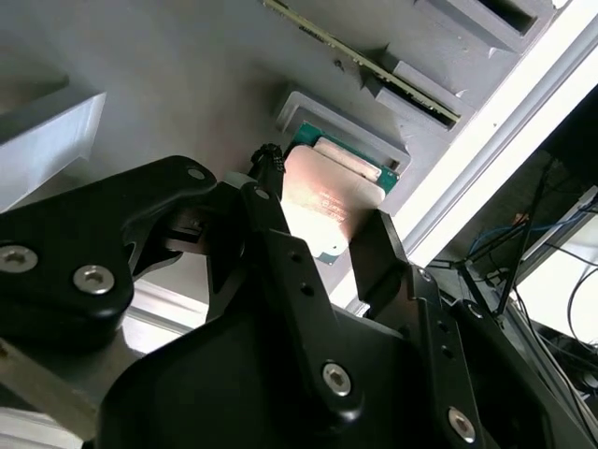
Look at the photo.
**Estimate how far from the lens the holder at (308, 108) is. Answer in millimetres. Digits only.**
144

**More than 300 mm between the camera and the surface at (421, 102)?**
No

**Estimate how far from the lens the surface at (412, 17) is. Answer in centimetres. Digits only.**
13.7

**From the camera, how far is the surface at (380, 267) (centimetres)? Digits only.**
13.7

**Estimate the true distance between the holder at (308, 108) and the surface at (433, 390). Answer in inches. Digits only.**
4.2

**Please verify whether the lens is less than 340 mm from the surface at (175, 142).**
Yes

